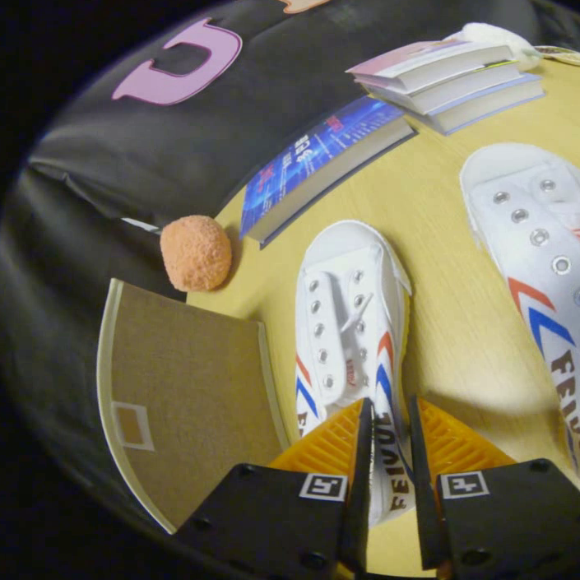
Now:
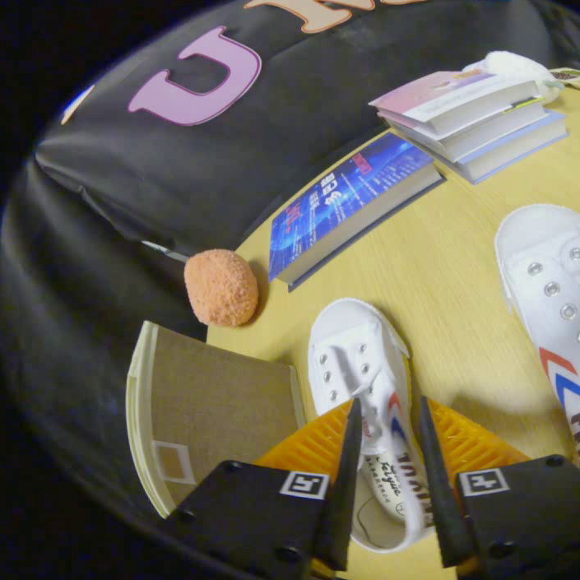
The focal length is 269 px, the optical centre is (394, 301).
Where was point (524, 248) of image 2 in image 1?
[489, 180]
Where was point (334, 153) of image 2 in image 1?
[311, 121]
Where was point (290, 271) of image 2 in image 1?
[260, 227]
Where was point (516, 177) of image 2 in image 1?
[489, 128]
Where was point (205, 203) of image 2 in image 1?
[183, 175]
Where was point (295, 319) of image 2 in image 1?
[266, 276]
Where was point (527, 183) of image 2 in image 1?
[500, 134]
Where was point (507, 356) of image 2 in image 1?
[477, 299]
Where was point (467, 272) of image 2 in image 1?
[435, 215]
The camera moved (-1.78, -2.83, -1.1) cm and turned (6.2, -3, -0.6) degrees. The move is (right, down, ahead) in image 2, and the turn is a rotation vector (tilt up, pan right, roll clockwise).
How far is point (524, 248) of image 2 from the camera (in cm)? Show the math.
In image 1: (489, 180)
Lens distortion: too large to triangulate
Depth by eye ≈ 15.8 cm
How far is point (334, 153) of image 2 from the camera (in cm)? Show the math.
In image 1: (311, 121)
Lens distortion: too large to triangulate
Depth by eye ≈ 55.1 cm
